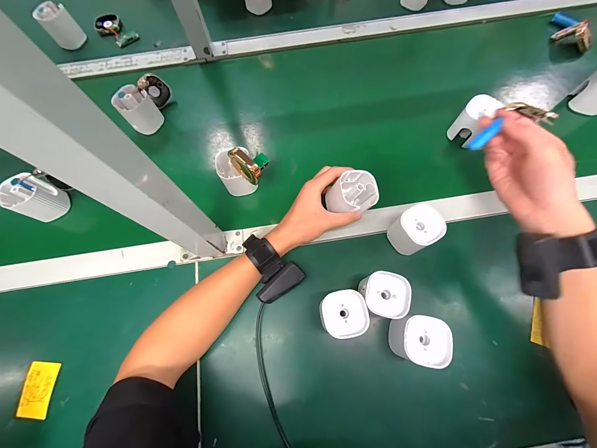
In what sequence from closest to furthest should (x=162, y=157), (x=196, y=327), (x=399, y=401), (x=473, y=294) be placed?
(x=196, y=327) < (x=399, y=401) < (x=473, y=294) < (x=162, y=157)

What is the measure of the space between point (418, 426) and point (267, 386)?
200mm

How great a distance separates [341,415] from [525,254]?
298mm

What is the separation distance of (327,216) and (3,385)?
1.724ft

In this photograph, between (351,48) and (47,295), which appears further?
(351,48)

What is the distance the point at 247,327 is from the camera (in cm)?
37.0

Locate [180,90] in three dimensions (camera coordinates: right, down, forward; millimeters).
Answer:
(-244, -275, 525)

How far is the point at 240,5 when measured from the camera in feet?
2.040

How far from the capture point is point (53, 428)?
34.3 centimetres

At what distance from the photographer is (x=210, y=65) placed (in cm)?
56.6

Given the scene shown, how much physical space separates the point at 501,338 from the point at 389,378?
16.8 cm

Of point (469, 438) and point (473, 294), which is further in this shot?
point (473, 294)

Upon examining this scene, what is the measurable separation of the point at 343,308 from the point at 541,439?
0.293 m

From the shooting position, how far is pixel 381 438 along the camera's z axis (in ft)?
1.076

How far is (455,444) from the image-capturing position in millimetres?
317

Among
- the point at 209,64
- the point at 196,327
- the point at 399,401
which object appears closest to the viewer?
the point at 196,327

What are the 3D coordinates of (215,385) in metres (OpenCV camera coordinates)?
(-0.112, 0.219, 0.344)

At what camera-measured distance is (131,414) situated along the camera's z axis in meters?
0.236

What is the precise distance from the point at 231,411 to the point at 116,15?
2.794ft

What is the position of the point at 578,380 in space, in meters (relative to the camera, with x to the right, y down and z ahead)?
(0.300, 0.167, 0.273)

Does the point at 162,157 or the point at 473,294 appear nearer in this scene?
the point at 473,294

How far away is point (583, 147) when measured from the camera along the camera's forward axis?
55.5cm

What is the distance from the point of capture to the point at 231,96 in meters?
0.563
